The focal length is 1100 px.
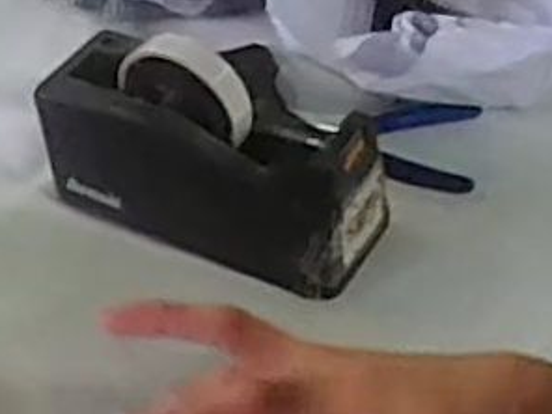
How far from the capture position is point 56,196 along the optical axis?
2.288 ft

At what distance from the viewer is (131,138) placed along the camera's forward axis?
633 millimetres

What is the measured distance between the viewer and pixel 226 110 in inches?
24.17

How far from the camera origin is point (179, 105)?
629mm

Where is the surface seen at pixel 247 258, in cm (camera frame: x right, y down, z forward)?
(-1.7, 3.0, 63.6)

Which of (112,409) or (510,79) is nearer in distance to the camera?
(112,409)

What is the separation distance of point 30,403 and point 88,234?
0.129 metres

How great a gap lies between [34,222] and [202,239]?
11.7 centimetres

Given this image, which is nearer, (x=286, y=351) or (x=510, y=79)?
(x=286, y=351)

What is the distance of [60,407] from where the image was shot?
584mm

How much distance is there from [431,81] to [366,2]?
6.95 inches

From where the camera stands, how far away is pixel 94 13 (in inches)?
32.05

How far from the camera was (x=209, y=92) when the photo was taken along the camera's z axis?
2.003 ft

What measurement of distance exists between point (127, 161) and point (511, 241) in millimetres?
237

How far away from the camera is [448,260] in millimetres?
660

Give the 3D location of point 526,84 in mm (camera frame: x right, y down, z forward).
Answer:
(159, -78, 711)

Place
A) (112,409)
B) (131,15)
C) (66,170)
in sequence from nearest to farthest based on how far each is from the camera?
(112,409) → (66,170) → (131,15)

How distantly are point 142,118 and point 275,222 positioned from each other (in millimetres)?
95

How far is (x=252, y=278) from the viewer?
0.639m

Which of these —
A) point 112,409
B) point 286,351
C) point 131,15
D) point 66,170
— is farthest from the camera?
point 131,15

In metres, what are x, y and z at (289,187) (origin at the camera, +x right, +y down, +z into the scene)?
(0.007, -0.011, 0.603)

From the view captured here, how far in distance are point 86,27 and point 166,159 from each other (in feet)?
0.687
